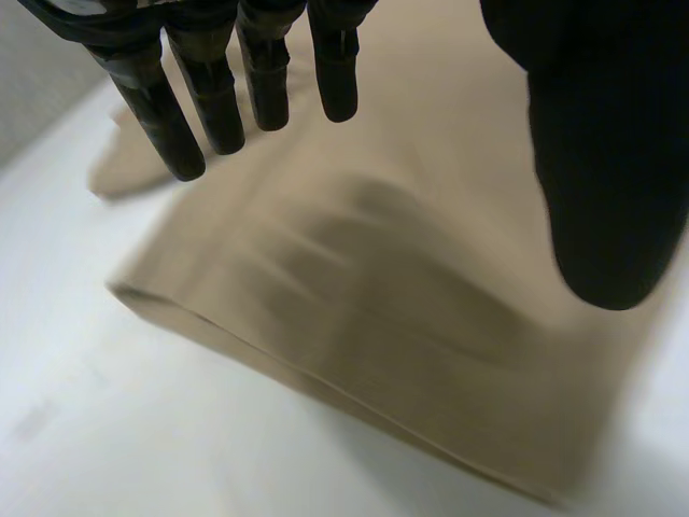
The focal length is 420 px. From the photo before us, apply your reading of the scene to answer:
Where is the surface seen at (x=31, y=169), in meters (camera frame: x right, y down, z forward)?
(-0.461, -0.136, 0.616)

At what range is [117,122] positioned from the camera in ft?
2.024

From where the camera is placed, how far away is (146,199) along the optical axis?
0.510 m

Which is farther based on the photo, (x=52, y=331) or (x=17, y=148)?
(x=17, y=148)

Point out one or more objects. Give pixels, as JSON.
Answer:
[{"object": "shorts", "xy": [376, 322]}]

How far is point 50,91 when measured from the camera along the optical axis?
0.651 m

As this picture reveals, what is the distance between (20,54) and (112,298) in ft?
1.475

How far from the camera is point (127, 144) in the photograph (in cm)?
57.6

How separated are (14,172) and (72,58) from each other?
0.652 feet

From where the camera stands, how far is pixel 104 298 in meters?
0.441

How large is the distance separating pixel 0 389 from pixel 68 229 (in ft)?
0.649

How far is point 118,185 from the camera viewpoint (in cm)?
53.8

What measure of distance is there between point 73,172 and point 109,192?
94mm

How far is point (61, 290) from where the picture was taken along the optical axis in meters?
0.464

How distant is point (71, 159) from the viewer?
0.599 m

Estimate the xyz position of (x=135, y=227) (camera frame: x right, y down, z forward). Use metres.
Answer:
(-0.244, -0.040, 0.489)
